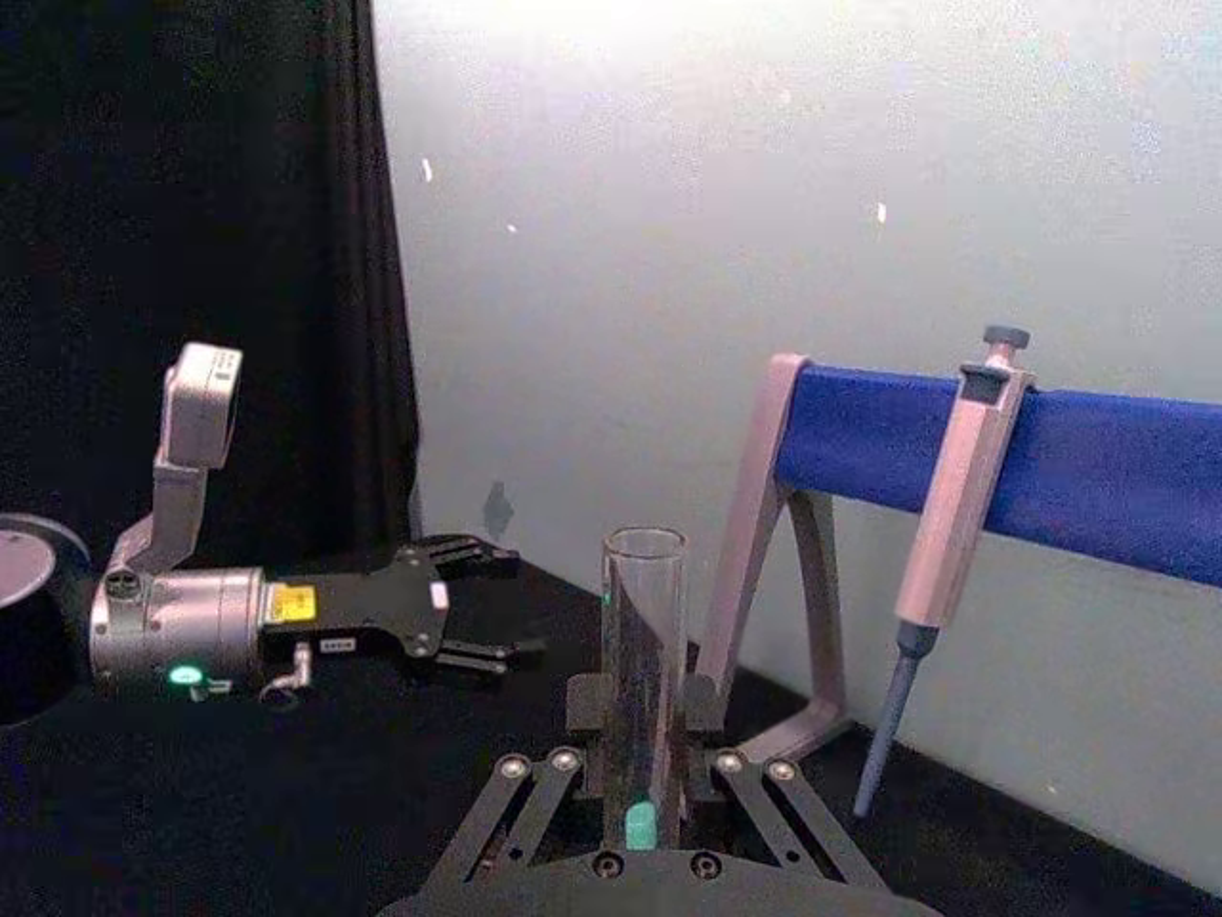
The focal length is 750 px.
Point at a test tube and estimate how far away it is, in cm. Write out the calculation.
Location: (642, 558)
Endpoints: (608, 688), (680, 688)
Apparent size = 680 - 608 = 72 px
Actual size ≈ 1.4 cm
Distance from the camera = focal length · actual size / apparent size = 750 · 1.4 / 72 = 14.6 cm
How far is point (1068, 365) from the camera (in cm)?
41.8
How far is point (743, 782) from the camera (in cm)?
13.0
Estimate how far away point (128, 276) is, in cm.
85.0
